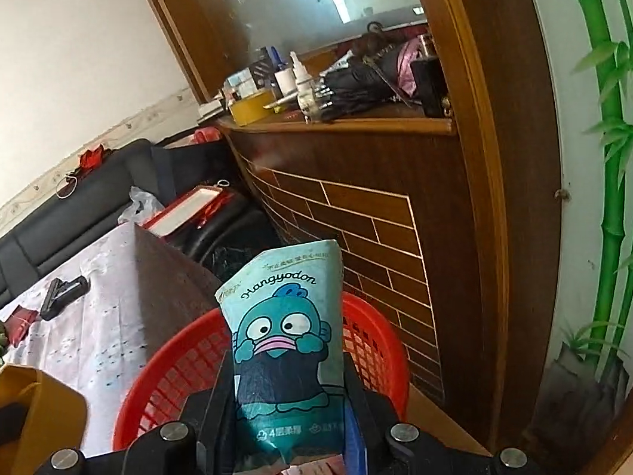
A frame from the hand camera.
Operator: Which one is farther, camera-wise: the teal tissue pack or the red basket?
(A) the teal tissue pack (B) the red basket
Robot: (B)
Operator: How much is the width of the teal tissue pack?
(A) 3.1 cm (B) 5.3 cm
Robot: (A)
